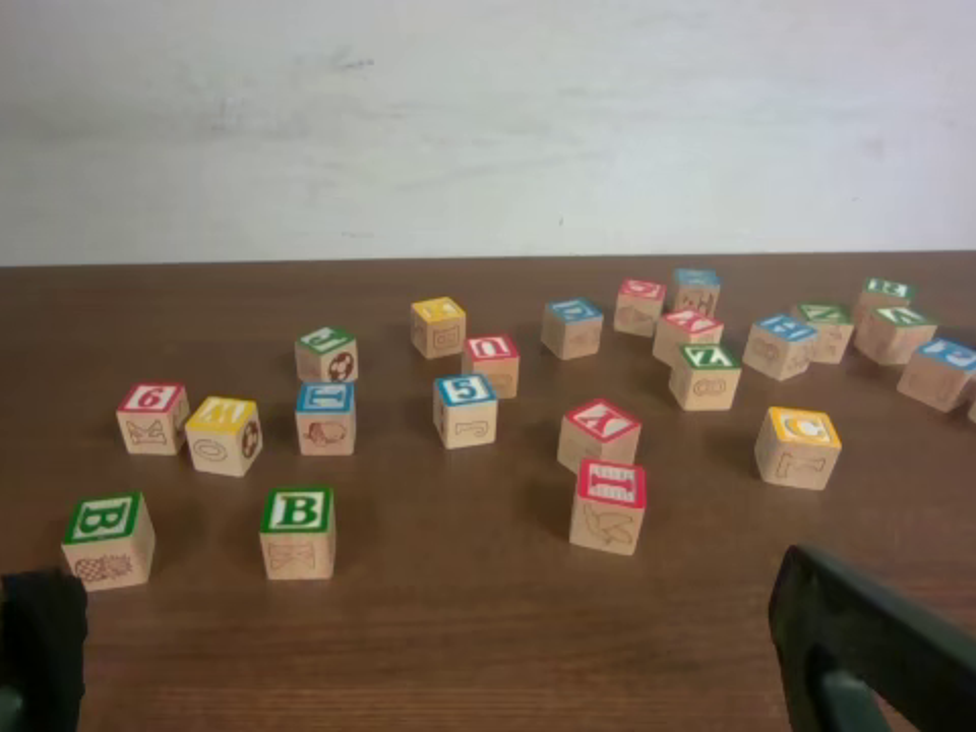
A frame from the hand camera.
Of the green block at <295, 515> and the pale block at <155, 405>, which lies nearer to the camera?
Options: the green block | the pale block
the green block
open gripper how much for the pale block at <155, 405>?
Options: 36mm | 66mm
36mm
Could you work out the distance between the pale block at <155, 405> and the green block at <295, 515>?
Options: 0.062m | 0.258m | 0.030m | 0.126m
0.126m
